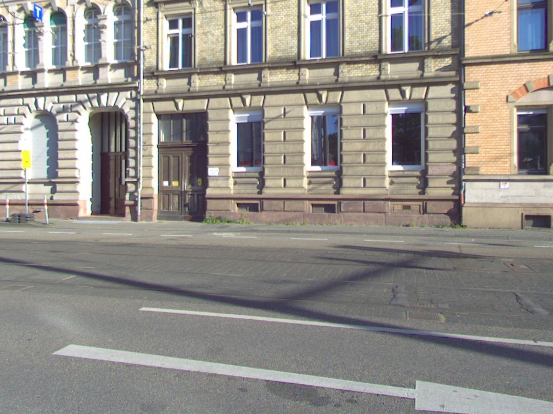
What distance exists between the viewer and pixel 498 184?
15584mm

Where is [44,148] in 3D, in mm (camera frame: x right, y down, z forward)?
(-9277, -2246, 19663)

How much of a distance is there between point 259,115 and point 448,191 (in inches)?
259

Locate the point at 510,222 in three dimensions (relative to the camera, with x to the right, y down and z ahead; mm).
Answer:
(6790, 413, 15428)

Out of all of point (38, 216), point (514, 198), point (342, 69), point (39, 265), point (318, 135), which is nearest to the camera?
point (39, 265)

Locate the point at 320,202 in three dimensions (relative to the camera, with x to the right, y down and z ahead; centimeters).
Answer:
(144, -14, 1691)

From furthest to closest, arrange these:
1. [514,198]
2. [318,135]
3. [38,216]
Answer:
[318,135] → [38,216] → [514,198]

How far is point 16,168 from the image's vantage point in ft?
64.7

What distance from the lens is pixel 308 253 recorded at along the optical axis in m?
10.8

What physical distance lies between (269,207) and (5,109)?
11557mm

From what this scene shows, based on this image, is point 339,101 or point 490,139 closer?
point 490,139

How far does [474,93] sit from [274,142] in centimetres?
631

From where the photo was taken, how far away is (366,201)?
16.5 meters

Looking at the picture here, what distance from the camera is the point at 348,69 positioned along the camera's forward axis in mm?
16588

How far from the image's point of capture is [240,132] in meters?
19.1

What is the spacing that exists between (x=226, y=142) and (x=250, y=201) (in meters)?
2.18

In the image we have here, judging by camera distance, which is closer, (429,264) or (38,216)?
(429,264)

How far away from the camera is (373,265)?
9369 millimetres

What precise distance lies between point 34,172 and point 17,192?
41.2 inches

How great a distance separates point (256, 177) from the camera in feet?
57.5

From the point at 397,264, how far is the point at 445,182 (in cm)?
738

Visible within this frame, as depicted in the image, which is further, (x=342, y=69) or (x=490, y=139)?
(x=342, y=69)

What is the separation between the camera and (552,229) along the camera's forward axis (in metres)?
15.2
